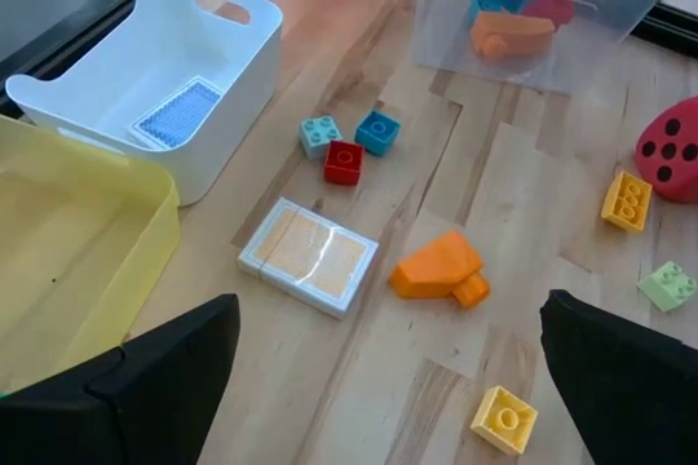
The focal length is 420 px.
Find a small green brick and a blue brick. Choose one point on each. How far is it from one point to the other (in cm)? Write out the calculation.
Small green brick: at (670, 286), depth ≈ 35.9 cm
Blue brick: at (379, 128), depth ≈ 40.3 cm
Gap across the image ≈ 28.9 cm
Depth gap = 40.3 − 35.9 = 4.4 cm
Straight-line distance = √(gap across the image² + depth gap²) = √(28.9² + 4.4²) = 29.2 cm
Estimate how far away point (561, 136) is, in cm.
46.3
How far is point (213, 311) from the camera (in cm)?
9.3
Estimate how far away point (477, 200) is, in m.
0.401
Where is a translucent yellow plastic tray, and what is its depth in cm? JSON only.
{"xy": [57, 227], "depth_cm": 32.4}
